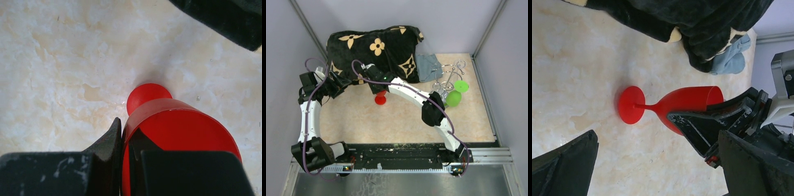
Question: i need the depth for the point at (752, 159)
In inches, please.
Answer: 3.7 inches

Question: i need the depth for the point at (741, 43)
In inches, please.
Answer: 26.4 inches

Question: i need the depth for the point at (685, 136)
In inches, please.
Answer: 11.6 inches

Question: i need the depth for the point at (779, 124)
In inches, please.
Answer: 34.6 inches

